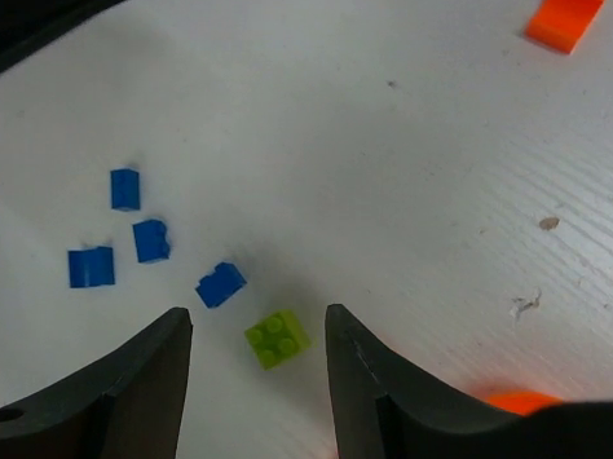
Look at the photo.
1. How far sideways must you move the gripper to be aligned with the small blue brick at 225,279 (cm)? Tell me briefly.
1.3 cm to the left or so.
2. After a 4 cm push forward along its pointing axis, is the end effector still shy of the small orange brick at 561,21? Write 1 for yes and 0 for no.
1
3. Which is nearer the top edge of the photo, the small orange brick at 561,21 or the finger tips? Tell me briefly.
The small orange brick at 561,21 is nearer the top of the photo than the finger tips.
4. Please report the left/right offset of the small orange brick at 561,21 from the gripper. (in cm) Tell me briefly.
Best guess: 9.7 cm to the right.
